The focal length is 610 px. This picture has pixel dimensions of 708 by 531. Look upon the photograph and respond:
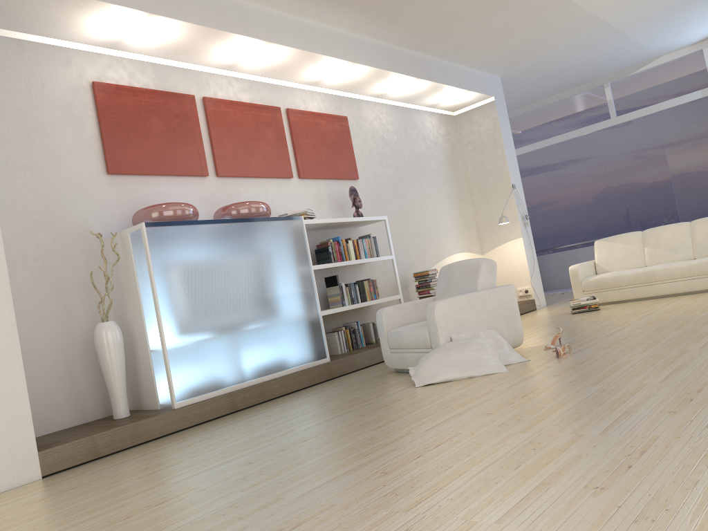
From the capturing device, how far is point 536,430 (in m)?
2.76

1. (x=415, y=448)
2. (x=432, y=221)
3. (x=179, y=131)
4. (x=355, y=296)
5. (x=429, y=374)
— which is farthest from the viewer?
(x=432, y=221)

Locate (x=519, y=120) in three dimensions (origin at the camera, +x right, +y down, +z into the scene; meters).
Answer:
(3.31, -2.89, 12.24)

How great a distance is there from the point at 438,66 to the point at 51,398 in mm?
6083

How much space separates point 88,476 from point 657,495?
9.94 feet

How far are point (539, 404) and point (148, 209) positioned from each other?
3275mm

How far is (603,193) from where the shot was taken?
15.4 metres

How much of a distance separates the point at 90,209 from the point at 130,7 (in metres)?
1.61

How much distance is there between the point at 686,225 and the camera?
7732 millimetres

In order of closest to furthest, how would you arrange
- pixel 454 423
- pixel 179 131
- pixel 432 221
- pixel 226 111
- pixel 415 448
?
pixel 415 448 < pixel 454 423 < pixel 179 131 < pixel 226 111 < pixel 432 221

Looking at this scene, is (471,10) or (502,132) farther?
(502,132)

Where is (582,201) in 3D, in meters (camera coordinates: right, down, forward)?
(5.74, -1.61, 15.40)

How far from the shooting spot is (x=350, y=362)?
5899mm

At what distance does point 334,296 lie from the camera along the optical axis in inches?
255

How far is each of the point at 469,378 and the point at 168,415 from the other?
7.15ft

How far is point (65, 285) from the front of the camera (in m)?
4.72

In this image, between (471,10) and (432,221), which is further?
(432,221)

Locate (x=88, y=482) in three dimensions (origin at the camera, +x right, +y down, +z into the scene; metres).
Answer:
(-1.48, 1.20, 3.40)

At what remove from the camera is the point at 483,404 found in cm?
347

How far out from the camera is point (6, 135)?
15.0 ft

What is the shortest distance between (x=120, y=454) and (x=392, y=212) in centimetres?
485

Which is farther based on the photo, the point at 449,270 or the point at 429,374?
the point at 449,270

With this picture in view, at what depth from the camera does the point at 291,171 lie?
263 inches
